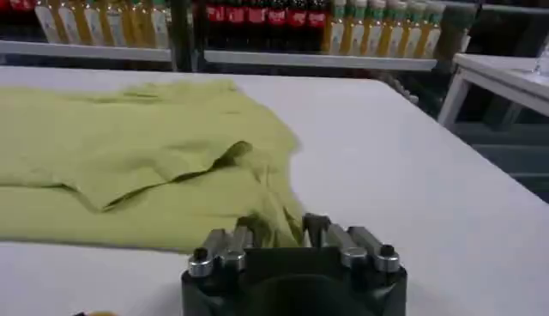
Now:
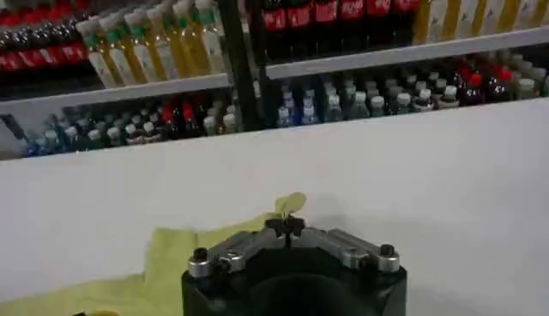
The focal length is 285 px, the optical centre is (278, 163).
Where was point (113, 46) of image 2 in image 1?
[63, 5]
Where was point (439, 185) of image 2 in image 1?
[285, 103]
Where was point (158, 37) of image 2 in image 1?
[110, 6]
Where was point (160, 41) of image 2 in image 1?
[112, 10]
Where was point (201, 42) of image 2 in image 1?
[149, 19]
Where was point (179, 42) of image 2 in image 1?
[130, 15]
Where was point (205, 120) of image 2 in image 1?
hidden
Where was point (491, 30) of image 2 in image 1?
[372, 54]
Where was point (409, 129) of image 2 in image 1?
[283, 82]
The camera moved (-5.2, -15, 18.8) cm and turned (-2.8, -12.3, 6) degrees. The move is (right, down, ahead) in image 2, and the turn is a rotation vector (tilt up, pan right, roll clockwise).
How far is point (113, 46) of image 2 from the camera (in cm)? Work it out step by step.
Match in image 1: (63, 5)
Lens distortion: small
With the camera's turn undone = (63, 5) rotated by (2.8, 12.3, -6) degrees = (129, 26)
Parallax in y = 26 - 46 = -20 px
Pixels from centre = 26 - 163 = -137 px
Depth = (focal length * move down - pixels from centre * move ahead) / parallax = (285 * (-15) - (-137) * 18.8) / (-20) = (-4275 - (-2575.6)) / (-20) = -1699.4 / (-20) = 85.0 cm
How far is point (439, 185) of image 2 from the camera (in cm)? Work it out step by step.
Match in image 1: (285, 103)
Lens distortion: small
With the camera's turn undone = (285, 103) rotated by (2.8, 12.3, -6) degrees = (340, 83)
Parallax in y = 83 - 185 = -102 px
Pixels from centre = 83 - 163 = -80 px
Depth = (focal length * move down - pixels from centre * move ahead) / parallax = (285 * (-15) - (-80) * 18.8) / (-102) = (-4275 - (-1504)) / (-102) = -2771 / (-102) = 27.2 cm
